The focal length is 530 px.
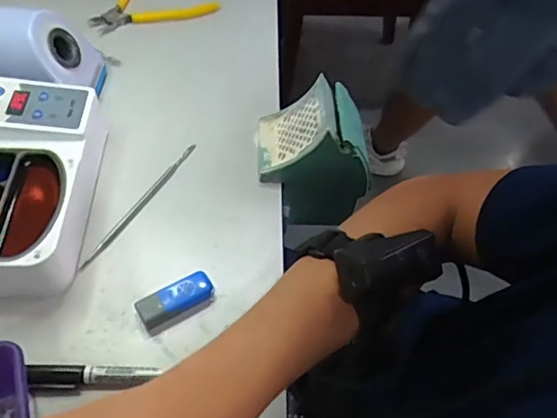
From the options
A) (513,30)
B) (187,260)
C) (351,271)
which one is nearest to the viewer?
(351,271)

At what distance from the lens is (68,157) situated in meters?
0.451

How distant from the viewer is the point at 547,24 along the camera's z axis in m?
0.992

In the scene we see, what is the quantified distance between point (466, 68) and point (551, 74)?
0.849 feet

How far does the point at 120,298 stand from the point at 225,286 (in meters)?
0.087

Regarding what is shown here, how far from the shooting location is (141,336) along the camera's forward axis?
413 mm

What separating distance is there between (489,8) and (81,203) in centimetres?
90.7

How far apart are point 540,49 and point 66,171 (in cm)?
96.6

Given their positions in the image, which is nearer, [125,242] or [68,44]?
[125,242]

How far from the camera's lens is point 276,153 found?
522mm

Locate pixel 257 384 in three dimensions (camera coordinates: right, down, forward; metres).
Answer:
(-0.012, 0.097, 0.291)

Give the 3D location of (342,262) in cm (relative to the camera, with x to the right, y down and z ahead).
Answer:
(3.7, 3.2, 31.0)

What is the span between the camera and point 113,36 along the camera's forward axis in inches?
25.37

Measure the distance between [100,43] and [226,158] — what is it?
257 mm

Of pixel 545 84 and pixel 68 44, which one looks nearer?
pixel 68 44

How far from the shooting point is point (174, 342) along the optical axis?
1.361 feet

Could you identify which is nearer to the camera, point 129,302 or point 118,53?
point 129,302

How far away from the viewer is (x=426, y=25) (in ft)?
4.029

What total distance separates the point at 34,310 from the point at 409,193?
312 mm

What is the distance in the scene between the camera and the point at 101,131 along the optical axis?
539 millimetres

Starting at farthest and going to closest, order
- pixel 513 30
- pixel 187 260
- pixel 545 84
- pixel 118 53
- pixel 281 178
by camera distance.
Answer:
1. pixel 545 84
2. pixel 513 30
3. pixel 118 53
4. pixel 281 178
5. pixel 187 260

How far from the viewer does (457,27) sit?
42.31 inches

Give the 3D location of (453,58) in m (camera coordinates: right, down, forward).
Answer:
(0.354, -0.305, 1.066)
